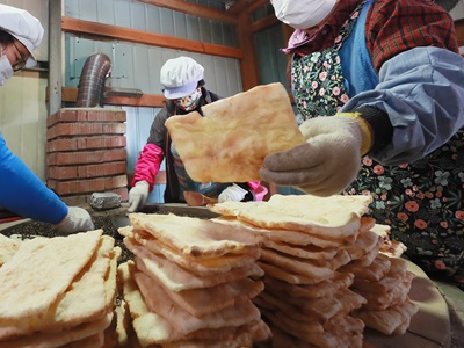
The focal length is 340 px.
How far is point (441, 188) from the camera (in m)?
0.775
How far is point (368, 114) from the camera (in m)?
0.612
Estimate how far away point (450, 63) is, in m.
0.647
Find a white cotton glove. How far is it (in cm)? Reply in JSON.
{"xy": [321, 156], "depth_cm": 55.2}
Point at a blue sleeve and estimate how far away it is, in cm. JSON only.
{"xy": [420, 101], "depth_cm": 60.8}
